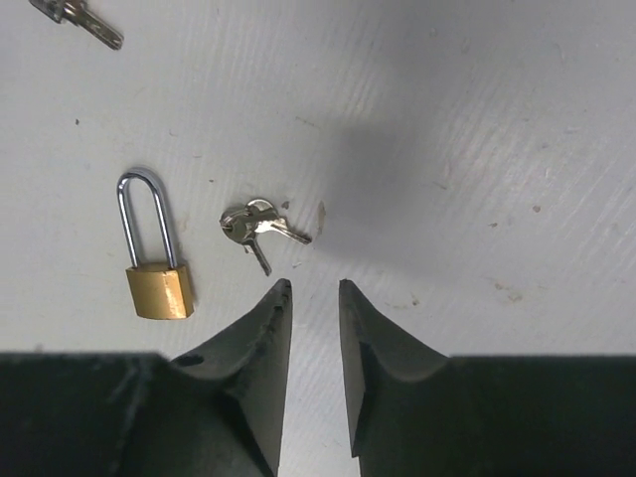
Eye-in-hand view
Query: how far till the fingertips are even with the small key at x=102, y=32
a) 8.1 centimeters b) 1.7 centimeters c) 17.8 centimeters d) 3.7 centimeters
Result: a) 8.1 centimeters
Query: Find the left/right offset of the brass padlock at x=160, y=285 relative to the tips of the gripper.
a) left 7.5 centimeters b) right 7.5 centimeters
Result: a) left 7.5 centimeters
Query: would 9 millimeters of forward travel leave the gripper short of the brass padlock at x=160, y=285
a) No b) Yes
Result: b) Yes
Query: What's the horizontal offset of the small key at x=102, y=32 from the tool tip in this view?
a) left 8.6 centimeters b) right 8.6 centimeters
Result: a) left 8.6 centimeters
